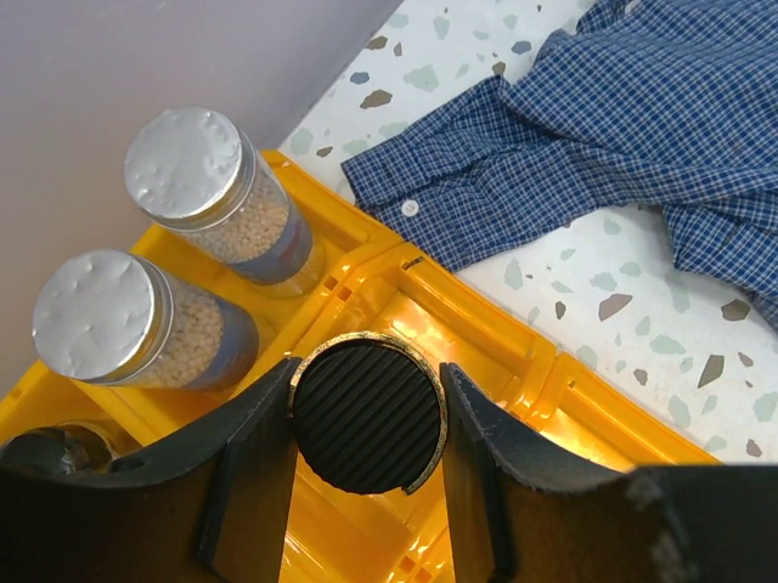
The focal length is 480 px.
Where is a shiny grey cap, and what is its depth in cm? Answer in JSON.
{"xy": [95, 310], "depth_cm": 19.6}
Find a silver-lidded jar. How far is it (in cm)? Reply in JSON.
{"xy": [196, 173], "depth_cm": 20.7}
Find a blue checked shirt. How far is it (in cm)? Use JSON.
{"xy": [649, 108], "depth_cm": 29.7}
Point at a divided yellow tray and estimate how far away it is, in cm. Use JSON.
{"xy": [382, 286], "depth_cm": 29.7}
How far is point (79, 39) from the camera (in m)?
0.24
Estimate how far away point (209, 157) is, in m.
0.21
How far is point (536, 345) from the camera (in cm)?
28.2
